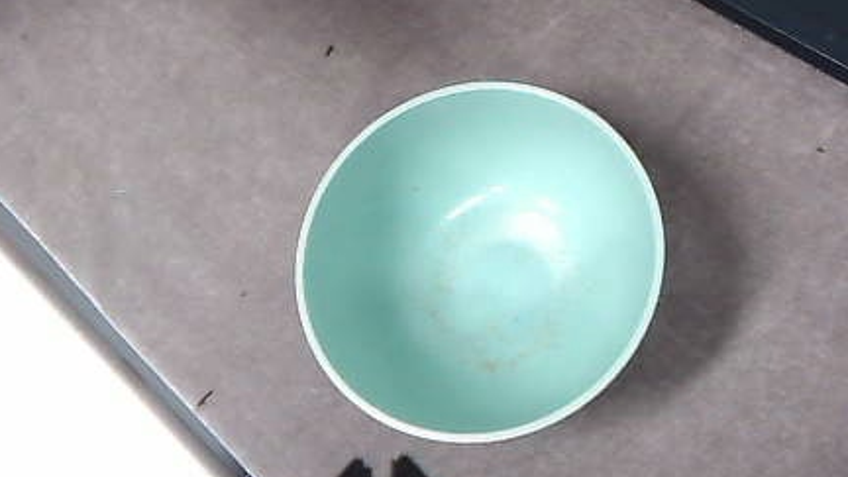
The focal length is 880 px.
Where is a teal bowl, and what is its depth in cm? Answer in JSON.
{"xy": [481, 248], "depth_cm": 33.7}
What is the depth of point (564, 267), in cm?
32.2
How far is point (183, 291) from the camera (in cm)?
37.9
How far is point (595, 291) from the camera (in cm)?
30.9
